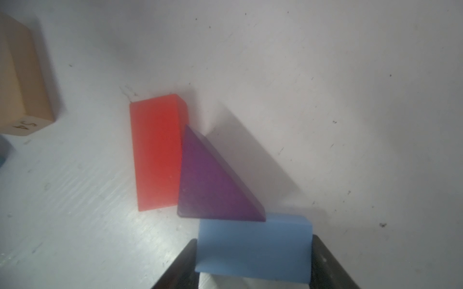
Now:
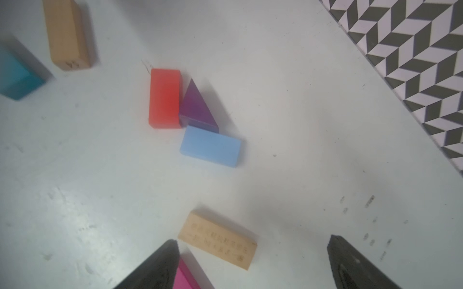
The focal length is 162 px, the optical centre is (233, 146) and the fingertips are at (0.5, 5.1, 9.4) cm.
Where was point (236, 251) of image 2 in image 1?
out of view
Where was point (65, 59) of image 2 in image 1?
[9, 123]
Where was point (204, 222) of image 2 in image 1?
out of view
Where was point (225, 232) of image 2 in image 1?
out of view
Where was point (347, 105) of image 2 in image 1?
out of view
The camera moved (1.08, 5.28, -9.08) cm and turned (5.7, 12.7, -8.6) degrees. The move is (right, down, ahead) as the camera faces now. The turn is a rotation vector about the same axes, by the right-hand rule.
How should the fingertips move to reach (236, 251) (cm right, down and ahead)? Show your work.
Match in image 1: out of view, so can't triangulate
Depth ≈ 15.6 cm
Right of the camera ≈ 0.2 cm
Down from the camera ≈ 9.4 cm
From the fingertips = (right, down, depth) − fingertips = (0.2, 9.4, 15.6) − (0.5, 5.1, 9.4) = (-0.3, 4.3, 6.2) cm
Would closing now pinch that exact spot? no
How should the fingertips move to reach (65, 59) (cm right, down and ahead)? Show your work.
Match in image 1: (9, 123)
Lens distortion: small
With the camera's turn undone = (9, 123) rotated by (-5.7, -12.7, 8.6) degrees = (-126, 81)
Disparity in x = -126 − 65 = -191 px
Pixels from centre = -126 − 233 = -359 px
Depth = (focal length × move right − pixels from centre × move ahead) / disparity = (162 × 1.08 − (-359) × (-9.08)) / (-191) = (174.96 − 3259.72) / (-191) = -3084.76 / (-191) = 16.2 cm
Right of the camera ≈ -16.9 cm
Down from the camera ≈ -8.2 cm
From the fingertips = (right, down, depth) − fingertips = (-16.9, -8.2, 16.2) − (0.5, 5.1, 9.4) = (-17.4, -13.3, 6.8) cm
Would closing now pinch that exact spot? no
